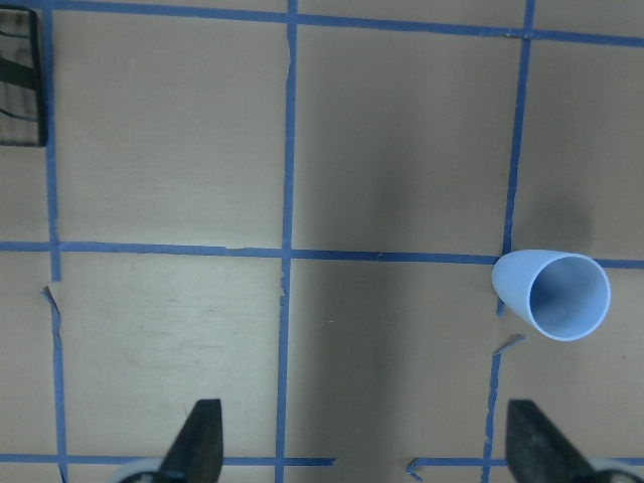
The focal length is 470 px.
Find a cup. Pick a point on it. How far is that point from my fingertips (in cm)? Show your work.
Where the fingertips would meet: at (360, 410), depth ≈ 16.0 cm
Cup: at (557, 291), depth ≈ 48.2 cm
Forward = object depth − fingertip depth = 48.2 − 16.0 = 32.2 cm
Right of the fingertips ≈ 22.8 cm
Down from the fingertips ≈ -0.6 cm
Total distance = √(forward² + right² + down²) = √(32.2² + 22.8² + (-0.6)²) = 39.5 cm
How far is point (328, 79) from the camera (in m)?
0.481
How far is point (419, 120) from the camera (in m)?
0.492
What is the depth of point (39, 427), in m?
0.510
